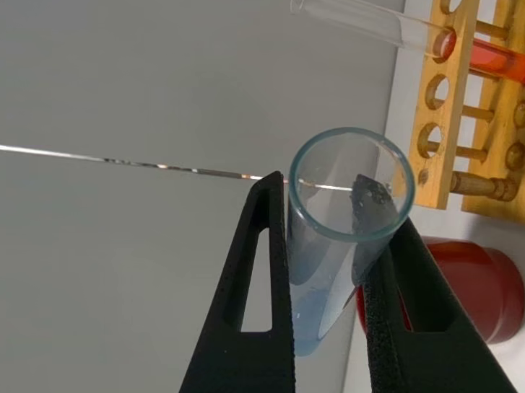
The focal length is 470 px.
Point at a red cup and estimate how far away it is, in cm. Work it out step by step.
Location: (480, 272)
Opposite edges: (461, 241), (516, 332)
Size in pixels = sqrt((516 - 461)**2 + (332 - 241)**2) = 106 px
True size ~ 7.2 cm
Depth = focal length * true size / size in pixels = 470 * 7.2 / 106 = 31.9 cm
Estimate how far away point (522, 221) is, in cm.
31.3
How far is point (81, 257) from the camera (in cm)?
44.2
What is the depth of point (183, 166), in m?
0.457
